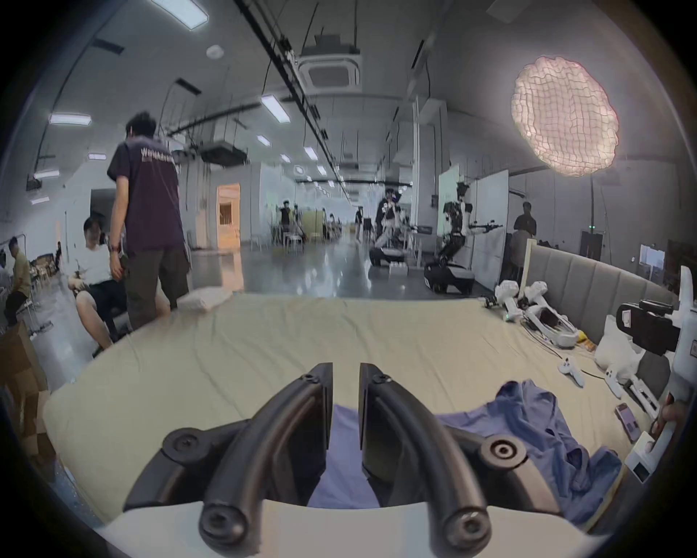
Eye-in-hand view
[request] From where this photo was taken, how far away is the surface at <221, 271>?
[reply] 3.63 meters.
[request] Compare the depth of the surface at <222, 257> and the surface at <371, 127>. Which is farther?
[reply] The surface at <371, 127>.
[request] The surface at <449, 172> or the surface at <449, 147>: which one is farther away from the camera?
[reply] The surface at <449, 147>.
